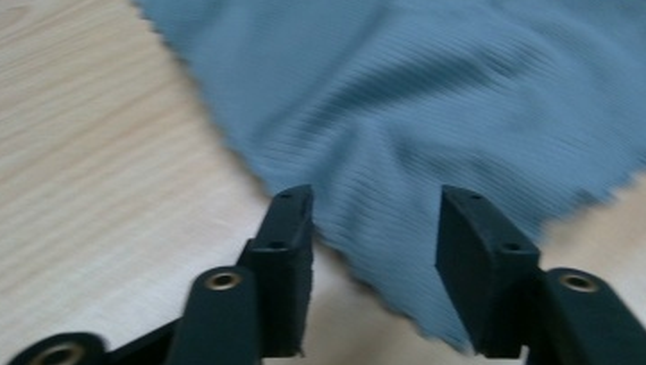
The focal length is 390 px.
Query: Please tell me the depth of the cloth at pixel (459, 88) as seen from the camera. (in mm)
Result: That's 165 millimeters.
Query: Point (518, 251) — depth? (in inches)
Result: 2.7 inches from the camera.
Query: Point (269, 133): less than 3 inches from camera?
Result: no
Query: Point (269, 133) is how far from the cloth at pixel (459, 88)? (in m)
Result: Close to 0.083 meters.
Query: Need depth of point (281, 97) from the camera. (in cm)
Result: Its depth is about 16.9 centimeters.
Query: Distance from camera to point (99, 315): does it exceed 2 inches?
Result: yes
